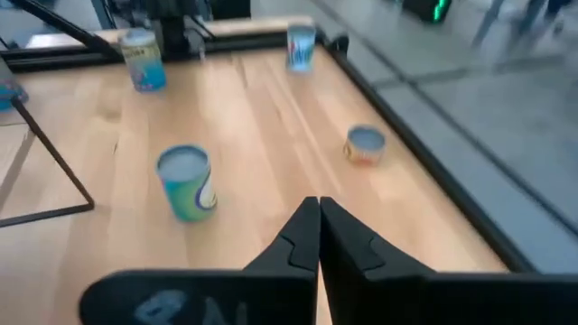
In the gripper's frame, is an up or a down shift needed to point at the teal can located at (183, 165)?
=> down
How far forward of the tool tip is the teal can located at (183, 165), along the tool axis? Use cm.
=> 23.9
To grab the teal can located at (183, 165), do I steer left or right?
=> left
